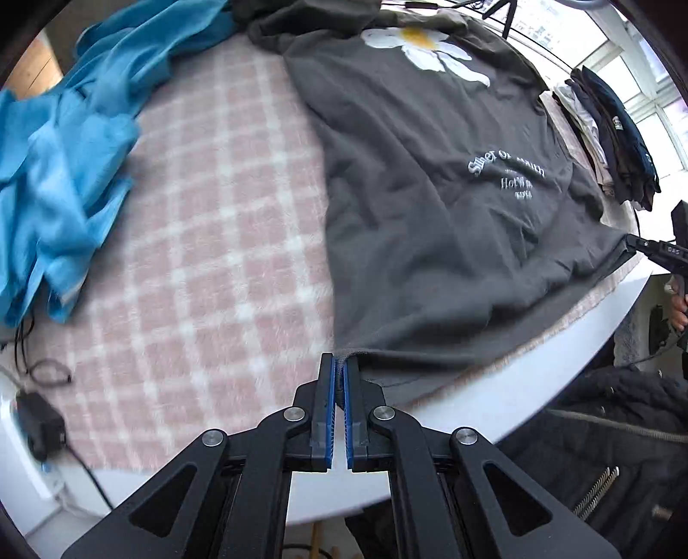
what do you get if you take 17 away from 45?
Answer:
28
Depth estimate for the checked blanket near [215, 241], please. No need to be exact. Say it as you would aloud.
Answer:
seventeen centimetres
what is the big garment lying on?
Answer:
a pink and white checked cloth on a white table
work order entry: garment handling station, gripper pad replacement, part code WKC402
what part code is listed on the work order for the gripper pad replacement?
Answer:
the part code listed is WKC402.
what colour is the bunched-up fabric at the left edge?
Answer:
the bunched-up fabric on the left is blue.
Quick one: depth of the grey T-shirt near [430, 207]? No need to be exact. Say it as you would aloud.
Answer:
eighteen centimetres
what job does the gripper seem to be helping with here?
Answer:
it seems to be folding or spreading out a piece of clothing.
